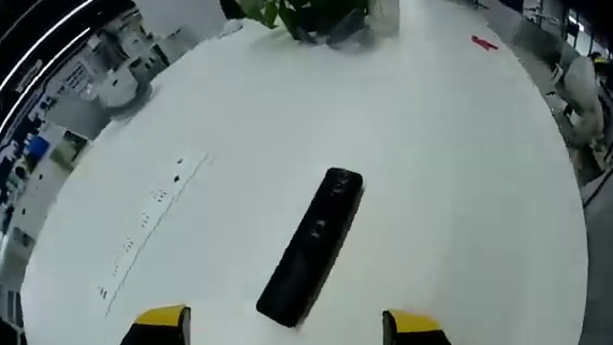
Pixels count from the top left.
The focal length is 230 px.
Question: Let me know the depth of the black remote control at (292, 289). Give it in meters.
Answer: 0.175 meters

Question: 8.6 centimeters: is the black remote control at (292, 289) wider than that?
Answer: no

